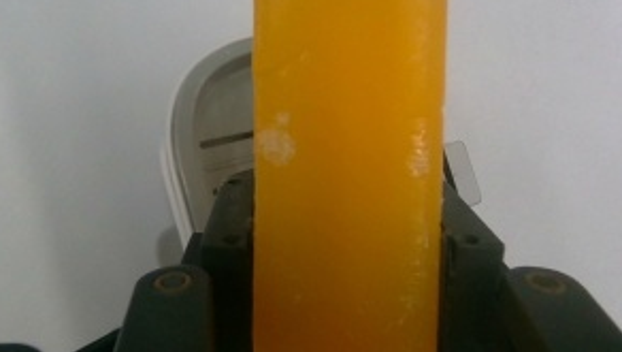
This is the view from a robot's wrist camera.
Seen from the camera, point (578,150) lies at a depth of 21.5 centimetres.
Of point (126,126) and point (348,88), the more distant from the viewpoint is point (126,126).
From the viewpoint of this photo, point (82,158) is 19.1 centimetres away.
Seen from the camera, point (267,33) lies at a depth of 7.0 centimetres.
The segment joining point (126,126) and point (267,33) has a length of 14.3 centimetres.
